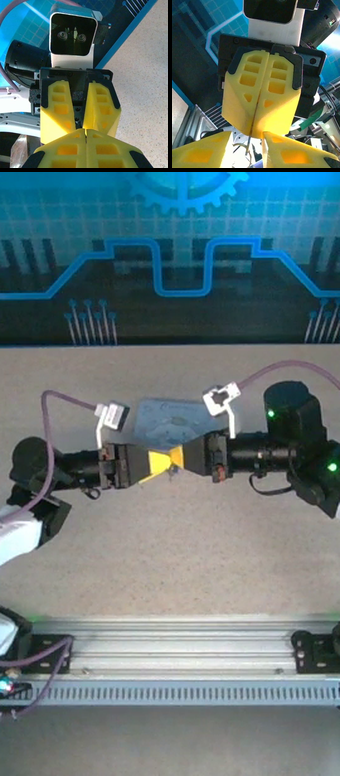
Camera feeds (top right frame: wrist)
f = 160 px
What's the camera's distance to the spot at (311,46)? In cm, please.

22.4 centimetres

Tell me how far into the scene the spot at (215,40) sits, measured from the camera. In cm, please.

67.4 centimetres

does the camera sit more than 30 centimetres from the spot at (331,20)

No

how far away is the spot at (243,126) from the camera in this shot
In cm, please.

9.1 centimetres

Which one is closer up, the spot at (238,18) or the spot at (275,118)?

The spot at (275,118)

Give the depth of the spot at (303,88) relative to the camera. In cm, please.

16.1 centimetres

